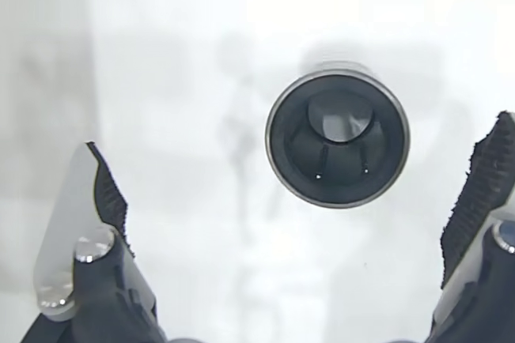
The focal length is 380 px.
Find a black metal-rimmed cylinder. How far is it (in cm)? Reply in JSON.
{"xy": [337, 150], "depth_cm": 13.7}
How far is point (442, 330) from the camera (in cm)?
6.7
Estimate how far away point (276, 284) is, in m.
0.225
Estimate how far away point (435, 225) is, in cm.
20.4
